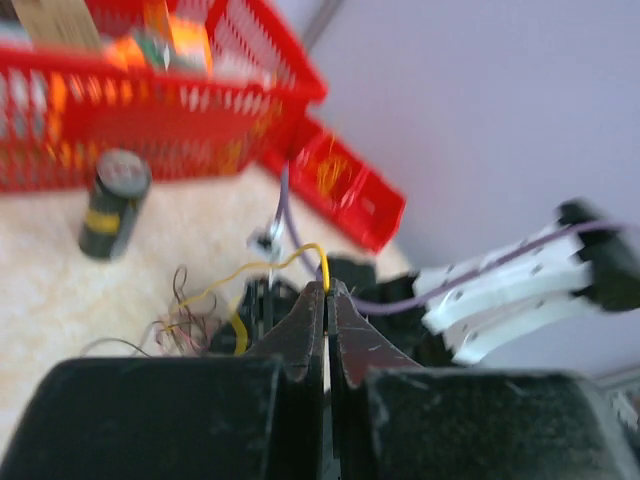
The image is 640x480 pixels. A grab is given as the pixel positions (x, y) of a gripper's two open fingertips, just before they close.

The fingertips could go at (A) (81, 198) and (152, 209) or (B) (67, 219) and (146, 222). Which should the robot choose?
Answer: A

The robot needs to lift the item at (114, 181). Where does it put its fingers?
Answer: [[79, 199], [152, 181]]

